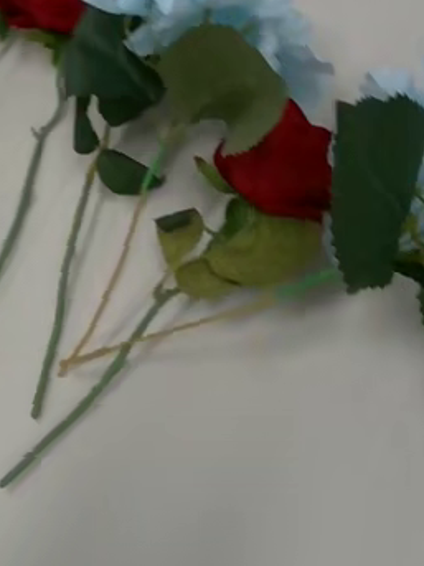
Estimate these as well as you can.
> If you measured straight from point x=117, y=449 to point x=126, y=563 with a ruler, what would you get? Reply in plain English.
~2.5 inches
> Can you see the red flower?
yes
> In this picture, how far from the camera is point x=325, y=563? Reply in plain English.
Around 14.4 inches.
